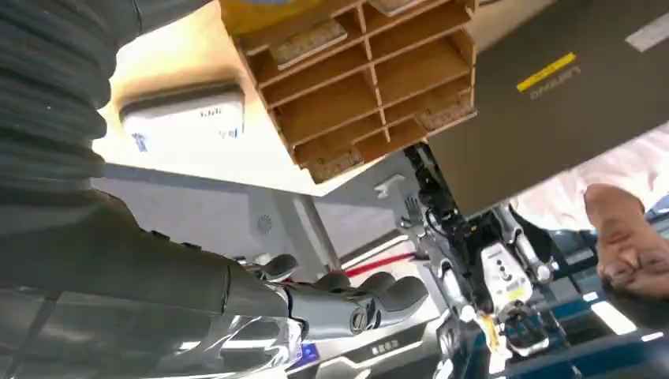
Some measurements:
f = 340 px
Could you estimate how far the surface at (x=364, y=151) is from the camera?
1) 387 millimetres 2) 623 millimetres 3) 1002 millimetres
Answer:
1
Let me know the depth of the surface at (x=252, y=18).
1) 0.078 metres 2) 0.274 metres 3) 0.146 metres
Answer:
2
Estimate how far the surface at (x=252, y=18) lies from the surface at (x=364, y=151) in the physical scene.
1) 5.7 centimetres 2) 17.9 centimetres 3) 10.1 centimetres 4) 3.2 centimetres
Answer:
2
